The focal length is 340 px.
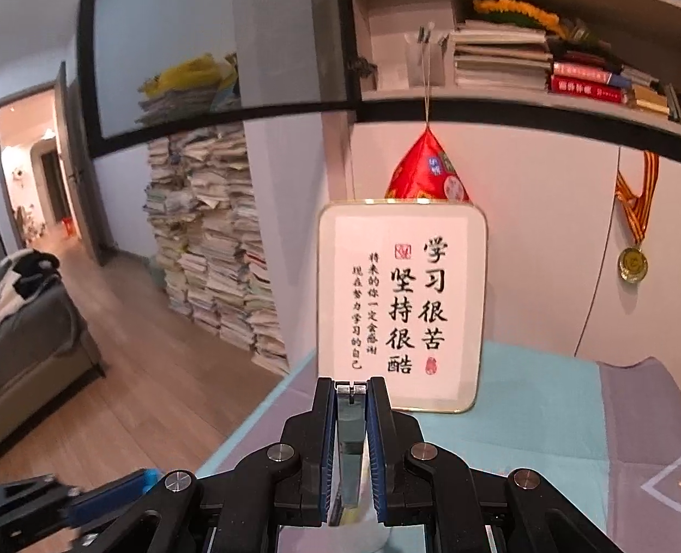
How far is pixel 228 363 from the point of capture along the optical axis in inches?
50.05

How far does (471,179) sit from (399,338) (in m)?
0.351

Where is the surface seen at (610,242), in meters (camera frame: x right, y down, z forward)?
(0.470, -0.070, 0.446)

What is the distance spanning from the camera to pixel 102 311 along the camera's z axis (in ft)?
5.849

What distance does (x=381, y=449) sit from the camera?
0.078 metres

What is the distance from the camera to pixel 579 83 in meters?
0.385

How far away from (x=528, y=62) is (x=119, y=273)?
2.864 meters

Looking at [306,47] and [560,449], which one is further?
[306,47]

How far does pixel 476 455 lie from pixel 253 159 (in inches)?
28.96

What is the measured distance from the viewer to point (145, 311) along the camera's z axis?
67.58 inches

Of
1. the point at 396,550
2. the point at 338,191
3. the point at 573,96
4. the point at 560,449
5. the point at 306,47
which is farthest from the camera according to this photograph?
the point at 338,191

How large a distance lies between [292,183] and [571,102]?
58.2 centimetres

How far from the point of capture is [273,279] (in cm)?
89.2

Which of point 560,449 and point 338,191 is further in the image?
point 338,191

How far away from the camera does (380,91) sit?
0.599 meters

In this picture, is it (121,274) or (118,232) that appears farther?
(118,232)

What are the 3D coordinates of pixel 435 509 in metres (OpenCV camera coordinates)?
(0.020, 0.050, 0.057)

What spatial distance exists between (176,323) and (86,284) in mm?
1473

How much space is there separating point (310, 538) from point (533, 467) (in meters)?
0.239

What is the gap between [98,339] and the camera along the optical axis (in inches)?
58.79

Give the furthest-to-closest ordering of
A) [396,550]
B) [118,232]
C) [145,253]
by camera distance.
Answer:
[118,232] → [145,253] → [396,550]

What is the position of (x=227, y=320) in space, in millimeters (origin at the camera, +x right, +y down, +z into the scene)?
(-467, 178, 1326)

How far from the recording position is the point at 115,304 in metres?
1.842
